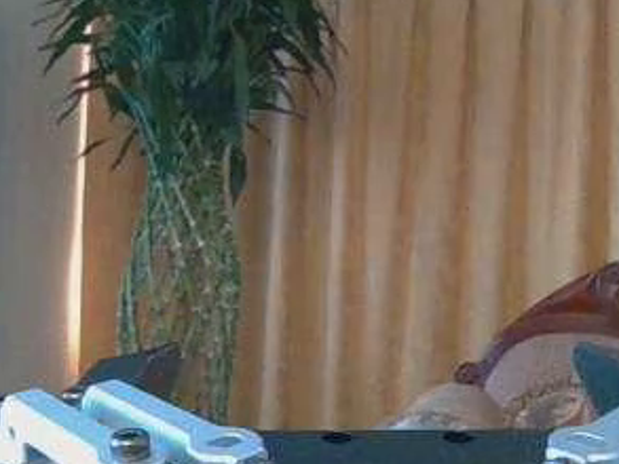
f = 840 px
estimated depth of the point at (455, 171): 247.7 centimetres
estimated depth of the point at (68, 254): 288.9 centimetres
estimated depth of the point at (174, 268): 209.9 centimetres
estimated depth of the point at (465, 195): 247.0 centimetres
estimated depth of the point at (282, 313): 265.5 centimetres
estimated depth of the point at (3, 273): 261.8 centimetres
